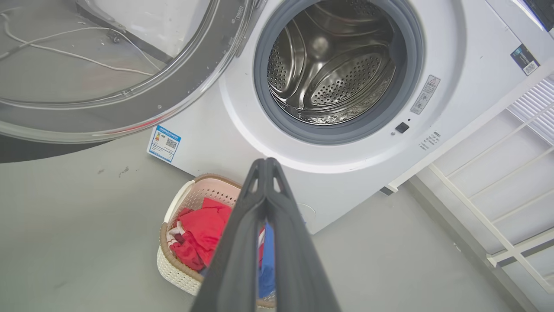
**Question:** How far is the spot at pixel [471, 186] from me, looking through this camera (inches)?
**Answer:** about 61.7 in

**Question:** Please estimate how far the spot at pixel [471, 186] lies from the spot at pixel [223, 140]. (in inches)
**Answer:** about 76.6 in

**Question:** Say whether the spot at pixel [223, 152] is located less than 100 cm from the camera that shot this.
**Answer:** yes

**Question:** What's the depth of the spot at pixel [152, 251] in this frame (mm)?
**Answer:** about 471 mm

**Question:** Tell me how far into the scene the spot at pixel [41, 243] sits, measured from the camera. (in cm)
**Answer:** about 37.9 cm

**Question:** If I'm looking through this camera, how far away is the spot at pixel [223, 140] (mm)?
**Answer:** about 546 mm

